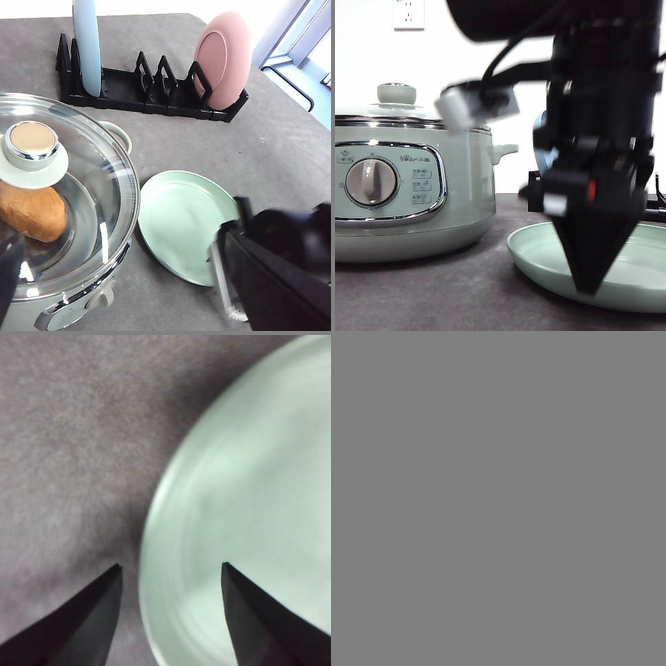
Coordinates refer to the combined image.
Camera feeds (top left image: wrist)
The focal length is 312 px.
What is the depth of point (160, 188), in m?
0.55
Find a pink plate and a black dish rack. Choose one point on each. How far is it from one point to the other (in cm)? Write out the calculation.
Pink plate: pixel (220, 58), depth ~ 65.3 cm
Black dish rack: pixel (140, 89), depth ~ 70.5 cm
Gap in the image plane ~ 17.2 cm
Depth gap = 70.5 - 65.3 = 5.2 cm
Total distance = sqrt(gap in the image plane**2 + depth gap**2) = sqrt(17.2**2 + 5.2**2) = 18.0 cm
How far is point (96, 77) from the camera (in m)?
0.55
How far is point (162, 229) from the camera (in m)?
0.51
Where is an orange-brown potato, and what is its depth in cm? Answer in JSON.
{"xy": [30, 210], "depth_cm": 34.2}
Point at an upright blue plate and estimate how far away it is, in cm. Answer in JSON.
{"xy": [86, 47], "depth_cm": 50.9}
